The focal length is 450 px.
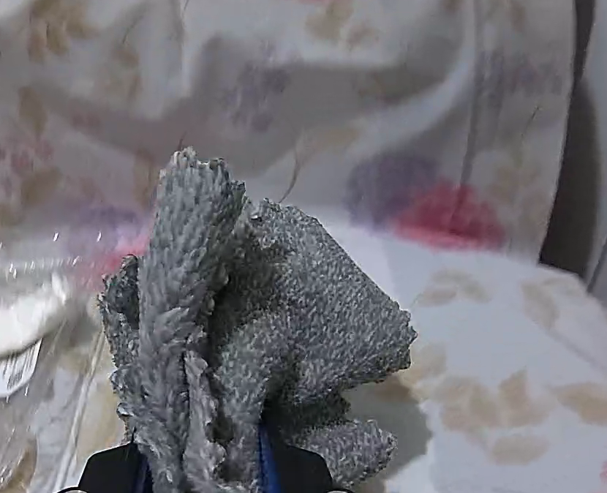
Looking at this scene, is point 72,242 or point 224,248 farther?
point 72,242

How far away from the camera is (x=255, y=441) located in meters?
0.095

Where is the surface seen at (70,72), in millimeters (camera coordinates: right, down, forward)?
(-171, -142, 298)

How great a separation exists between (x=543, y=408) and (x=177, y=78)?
1.049 feet

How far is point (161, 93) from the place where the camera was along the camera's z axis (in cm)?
31.6

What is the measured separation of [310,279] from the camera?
0.140 metres

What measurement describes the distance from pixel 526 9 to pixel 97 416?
39.4 centimetres

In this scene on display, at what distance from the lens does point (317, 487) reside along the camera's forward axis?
79 mm

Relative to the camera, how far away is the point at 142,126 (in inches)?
13.04

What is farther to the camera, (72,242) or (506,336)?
(72,242)

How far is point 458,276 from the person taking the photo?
30.9cm

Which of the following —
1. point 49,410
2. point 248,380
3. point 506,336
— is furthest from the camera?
point 506,336

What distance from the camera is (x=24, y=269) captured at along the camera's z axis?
334 millimetres

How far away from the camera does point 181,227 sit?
0.337 ft

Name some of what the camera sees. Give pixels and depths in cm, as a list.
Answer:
- grey knitted sock (199, 360): 9.6 cm

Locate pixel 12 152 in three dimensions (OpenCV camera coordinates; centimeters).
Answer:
(-24.0, -8.8, 31.9)

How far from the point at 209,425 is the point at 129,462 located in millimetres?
19

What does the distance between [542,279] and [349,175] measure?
6.68 inches
